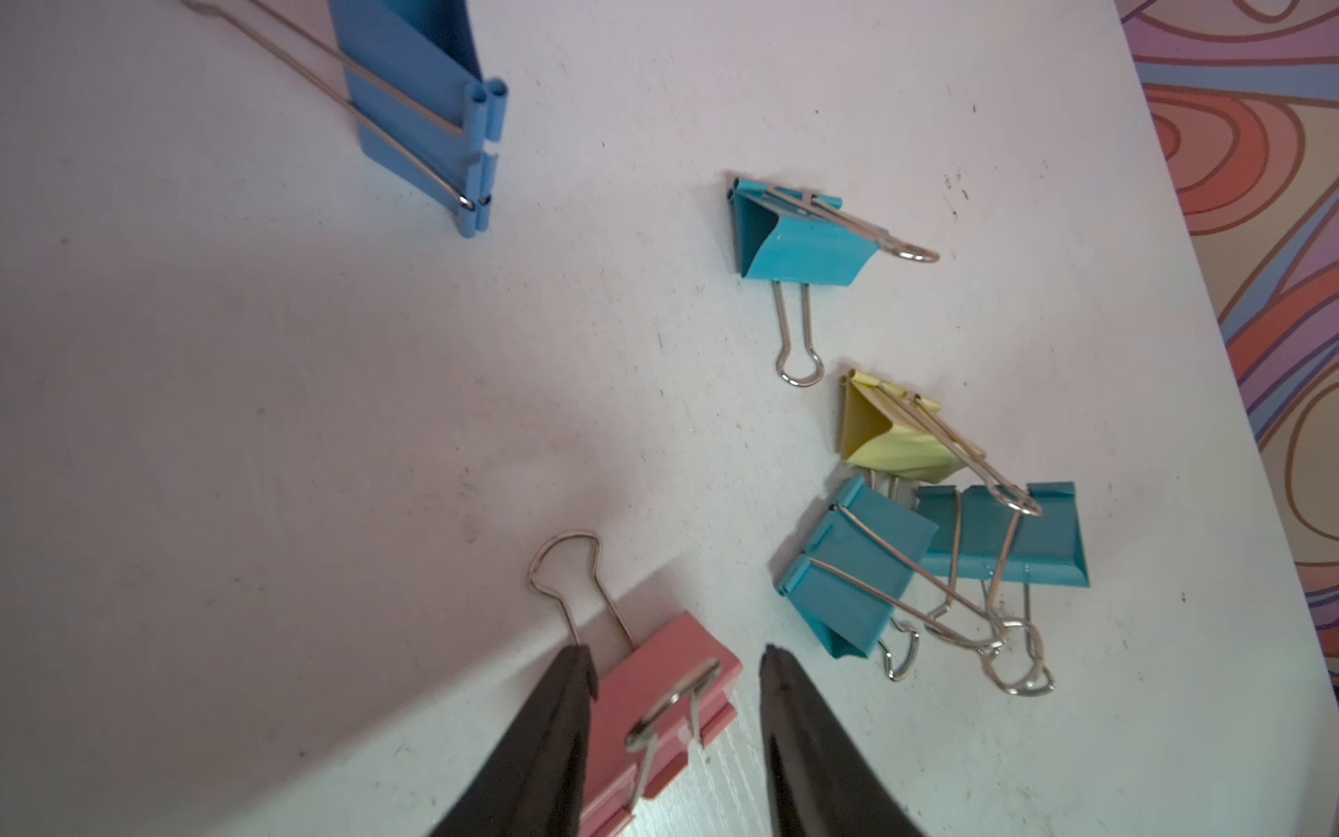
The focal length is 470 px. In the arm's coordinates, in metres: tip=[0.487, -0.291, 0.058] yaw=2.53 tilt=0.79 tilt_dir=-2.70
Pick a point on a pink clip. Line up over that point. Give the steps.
Pink clip: pixel (652, 716)
Where the gripper would land: (605, 630)
Offset right in the image: about 0.003 m
Offset up in the image: about -0.013 m
Image right, in the arm's axes = (cos(yaw), sin(yaw)) = (cos(2.53), sin(2.53)) = (-0.819, 0.574)
Image up, in the arm's axes = (-sin(yaw), cos(yaw)) = (-0.574, -0.819)
Move = offset right * image right + offset up * image up = 0.003 * (-0.819, 0.574) + (-0.013) * (-0.574, -0.819) = (0.005, 0.012) m
Target = tip + move = (0.487, -0.291) + (0.005, 0.012) = (0.492, -0.279) m
Length of the move = sqrt(0.005^2 + 0.012^2) = 0.013 m
Lined up before moving (within 0.02 m)? 0.013 < 0.02, so yes
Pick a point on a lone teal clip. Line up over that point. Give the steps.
Lone teal clip: pixel (801, 242)
Where the gripper would land: (605, 630)
Offset right in the image: about 0.057 m
Offset up in the image: about 0.113 m
Image right, in the arm's axes = (cos(yaw), sin(yaw)) = (cos(2.53), sin(2.53)) = (-0.819, 0.574)
Image up, in the arm's axes = (-sin(yaw), cos(yaw)) = (-0.574, -0.819)
Move = offset right * image right + offset up * image up = 0.057 * (-0.819, 0.574) + 0.113 * (-0.574, -0.819) = (-0.112, -0.060) m
Target = tip + move = (0.487, -0.291) + (-0.112, -0.060) = (0.375, -0.351) m
Length of the move = sqrt((-0.112)^2 + (-0.060)^2) = 0.127 m
Lined up before moving (within 0.02 m)? 0.127 >= 0.02, so no
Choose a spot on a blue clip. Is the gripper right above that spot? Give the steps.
Blue clip: pixel (411, 93)
Where the gripper would land: (605, 630)
Offset right in the image: about -0.057 m
Offset up in the image: about 0.107 m
Image right, in the arm's axes = (cos(yaw), sin(yaw)) = (cos(2.53), sin(2.53)) = (-0.819, 0.574)
Image up, in the arm's axes = (-sin(yaw), cos(yaw)) = (-0.574, -0.819)
Move = offset right * image right + offset up * image up = -0.057 * (-0.819, 0.574) + 0.107 * (-0.574, -0.819) = (-0.015, -0.120) m
Target = tip + move = (0.487, -0.291) + (-0.015, -0.120) = (0.472, -0.411) m
Length of the move = sqrt((-0.015)^2 + (-0.120)^2) = 0.121 m
Lined up (within 0.02 m)? 0.121 >= 0.02, so no
